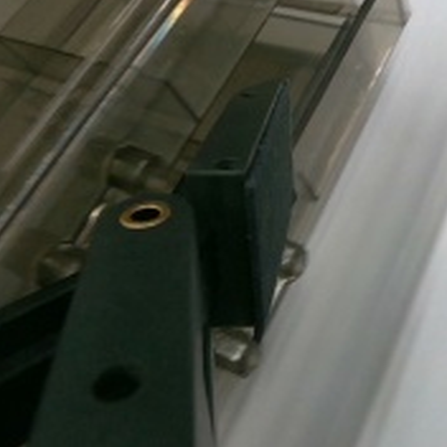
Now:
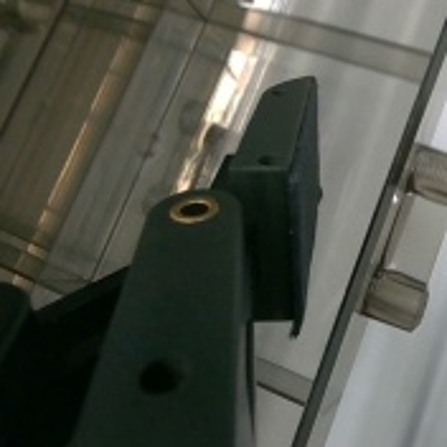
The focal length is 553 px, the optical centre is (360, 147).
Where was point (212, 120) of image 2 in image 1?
hidden
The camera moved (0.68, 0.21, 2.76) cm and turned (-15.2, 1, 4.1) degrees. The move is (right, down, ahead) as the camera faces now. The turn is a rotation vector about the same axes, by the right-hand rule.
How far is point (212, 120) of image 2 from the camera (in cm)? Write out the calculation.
In image 1: hidden, so can't triangulate
Depth ≈ 16.7 cm
